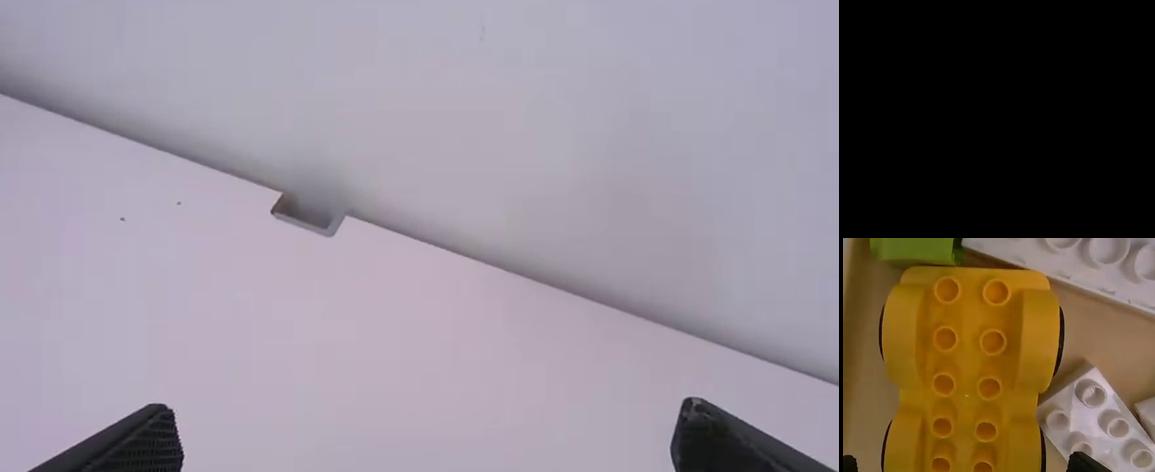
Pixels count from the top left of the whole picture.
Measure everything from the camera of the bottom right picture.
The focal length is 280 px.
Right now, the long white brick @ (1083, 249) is nine centimetres from the gripper tips.
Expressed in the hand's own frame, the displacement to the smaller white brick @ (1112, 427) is six centimetres to the right, zero centimetres up and two centimetres forward.
